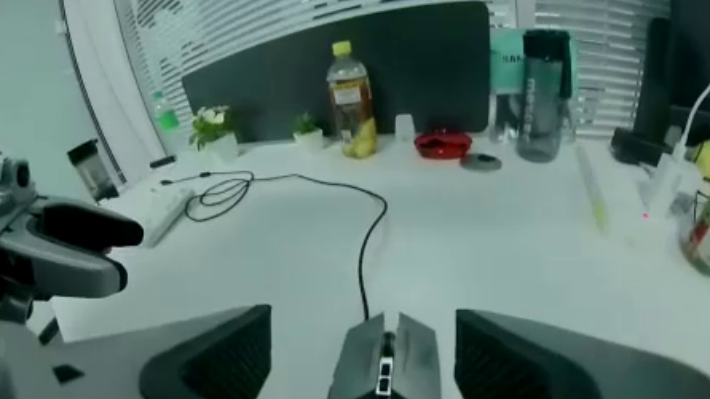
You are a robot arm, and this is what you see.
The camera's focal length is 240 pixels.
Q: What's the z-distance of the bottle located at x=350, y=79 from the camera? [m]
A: Maybe 0.365 metres.
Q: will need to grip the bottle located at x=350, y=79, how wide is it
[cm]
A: Close to 6.4 centimetres.
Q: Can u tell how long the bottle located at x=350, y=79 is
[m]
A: Around 0.199 metres, longest side.
